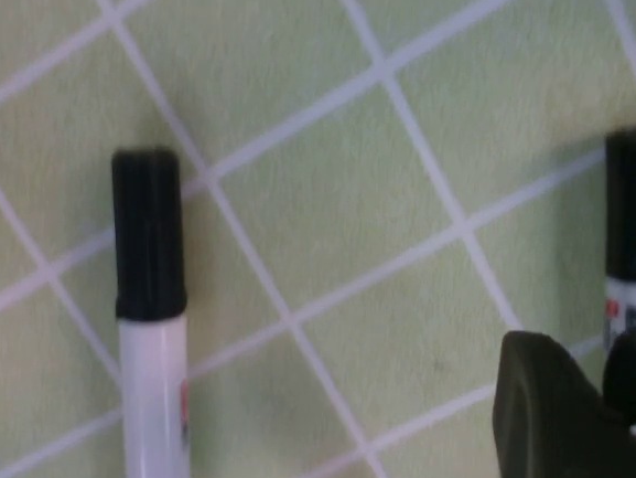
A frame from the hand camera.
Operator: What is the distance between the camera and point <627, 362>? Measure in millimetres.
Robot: Close to 109mm.
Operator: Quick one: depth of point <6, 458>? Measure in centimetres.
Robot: Around 18.3cm.
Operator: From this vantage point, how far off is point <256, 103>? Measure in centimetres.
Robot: 15.4cm.
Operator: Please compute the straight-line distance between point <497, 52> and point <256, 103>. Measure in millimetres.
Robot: About 55mm.
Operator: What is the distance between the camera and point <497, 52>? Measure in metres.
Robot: Depth: 0.146m.
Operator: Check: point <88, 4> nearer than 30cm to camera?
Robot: yes
